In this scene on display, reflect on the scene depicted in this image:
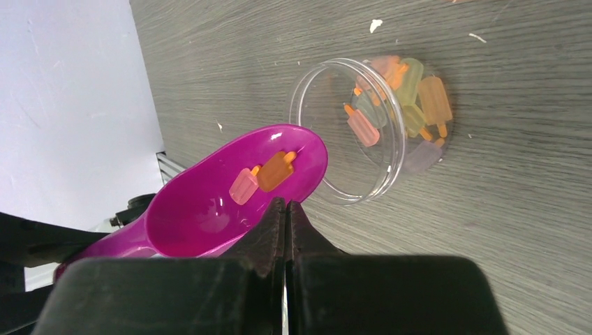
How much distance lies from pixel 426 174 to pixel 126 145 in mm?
713

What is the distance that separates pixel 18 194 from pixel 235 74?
57.6 centimetres

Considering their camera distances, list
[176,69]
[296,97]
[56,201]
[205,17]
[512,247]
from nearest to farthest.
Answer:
[512,247], [296,97], [205,17], [176,69], [56,201]

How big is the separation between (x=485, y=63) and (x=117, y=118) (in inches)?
29.11

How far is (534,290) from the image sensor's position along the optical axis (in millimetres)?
166

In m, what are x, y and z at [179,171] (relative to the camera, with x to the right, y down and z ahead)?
(-0.241, 0.000, 0.646)

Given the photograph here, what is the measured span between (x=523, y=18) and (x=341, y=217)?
0.189 m

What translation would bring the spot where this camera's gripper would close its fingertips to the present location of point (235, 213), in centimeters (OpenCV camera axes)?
(-3.2, 0.8, 3.8)

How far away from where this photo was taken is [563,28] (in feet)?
0.420

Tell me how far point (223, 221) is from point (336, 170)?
0.116 meters

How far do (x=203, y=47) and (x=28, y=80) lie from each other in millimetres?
435

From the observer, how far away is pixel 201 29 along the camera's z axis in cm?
38.8

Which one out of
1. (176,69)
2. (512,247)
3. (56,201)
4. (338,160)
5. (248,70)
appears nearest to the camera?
(512,247)

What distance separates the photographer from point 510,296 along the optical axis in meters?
0.177

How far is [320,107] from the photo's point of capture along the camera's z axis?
25.8 centimetres

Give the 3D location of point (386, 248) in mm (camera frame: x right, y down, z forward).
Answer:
(76, 63, 244)

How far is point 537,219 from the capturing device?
6.11 inches

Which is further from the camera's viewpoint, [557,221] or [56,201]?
[56,201]

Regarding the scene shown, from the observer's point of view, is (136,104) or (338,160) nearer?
(338,160)

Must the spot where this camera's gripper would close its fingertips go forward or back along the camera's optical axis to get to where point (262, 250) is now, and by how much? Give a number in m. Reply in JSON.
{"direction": "back", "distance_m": 0.065}

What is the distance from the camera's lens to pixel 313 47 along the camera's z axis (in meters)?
0.245

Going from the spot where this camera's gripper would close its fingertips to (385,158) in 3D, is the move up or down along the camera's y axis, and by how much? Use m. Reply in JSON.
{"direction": "up", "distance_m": 0.028}

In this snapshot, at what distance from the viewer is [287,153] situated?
17.4cm

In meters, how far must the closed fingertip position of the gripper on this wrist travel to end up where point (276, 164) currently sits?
0.034

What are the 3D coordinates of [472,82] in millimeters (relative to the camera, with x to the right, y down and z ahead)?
(97, -48, 161)

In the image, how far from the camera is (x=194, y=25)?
1.317ft

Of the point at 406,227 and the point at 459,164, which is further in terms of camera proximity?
the point at 406,227
